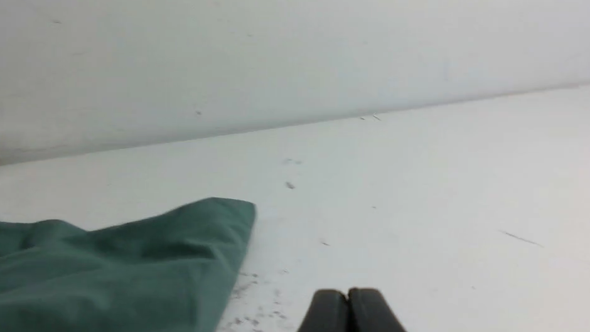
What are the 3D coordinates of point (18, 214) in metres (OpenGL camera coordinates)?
(-0.306, -0.055, -0.655)

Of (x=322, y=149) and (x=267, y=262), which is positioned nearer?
(x=267, y=262)

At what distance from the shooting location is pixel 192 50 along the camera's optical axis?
29.75 inches

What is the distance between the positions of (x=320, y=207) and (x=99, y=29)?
1.294 ft

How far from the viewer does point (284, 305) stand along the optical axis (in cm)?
41.6

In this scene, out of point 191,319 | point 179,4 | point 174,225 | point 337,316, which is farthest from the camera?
point 179,4

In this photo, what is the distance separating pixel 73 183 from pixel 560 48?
0.645m

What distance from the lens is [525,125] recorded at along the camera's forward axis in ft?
2.157

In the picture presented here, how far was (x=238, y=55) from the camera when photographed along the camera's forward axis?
0.757m

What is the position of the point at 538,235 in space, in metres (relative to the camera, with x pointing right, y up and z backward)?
(0.198, -0.056, -0.451)

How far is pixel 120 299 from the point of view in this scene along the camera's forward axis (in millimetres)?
430

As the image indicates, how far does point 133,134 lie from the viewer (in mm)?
813

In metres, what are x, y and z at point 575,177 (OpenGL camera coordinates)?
(0.266, -0.011, -0.526)

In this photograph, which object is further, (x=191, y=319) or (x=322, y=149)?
(x=322, y=149)

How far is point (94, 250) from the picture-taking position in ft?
1.702

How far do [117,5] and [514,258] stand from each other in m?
0.562

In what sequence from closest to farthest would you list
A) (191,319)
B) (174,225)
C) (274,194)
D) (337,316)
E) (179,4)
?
(337,316), (191,319), (174,225), (274,194), (179,4)

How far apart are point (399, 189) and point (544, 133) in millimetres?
198

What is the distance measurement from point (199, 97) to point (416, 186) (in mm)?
354

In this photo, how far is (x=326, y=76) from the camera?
0.766 meters

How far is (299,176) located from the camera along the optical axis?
2.067 feet

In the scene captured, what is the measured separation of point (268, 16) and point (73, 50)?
0.255 meters

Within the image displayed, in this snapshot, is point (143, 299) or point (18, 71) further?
point (18, 71)
